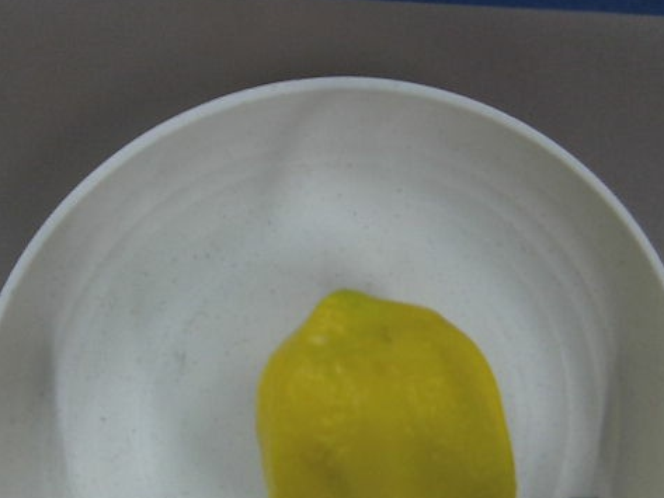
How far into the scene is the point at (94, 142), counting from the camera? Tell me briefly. The camera sees the point at (94, 142) at a depth of 0.188 m.
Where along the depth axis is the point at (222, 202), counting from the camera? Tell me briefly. From the viewpoint of this photo, the point at (222, 202) is 0.186 m away.
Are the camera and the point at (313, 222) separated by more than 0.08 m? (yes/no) yes
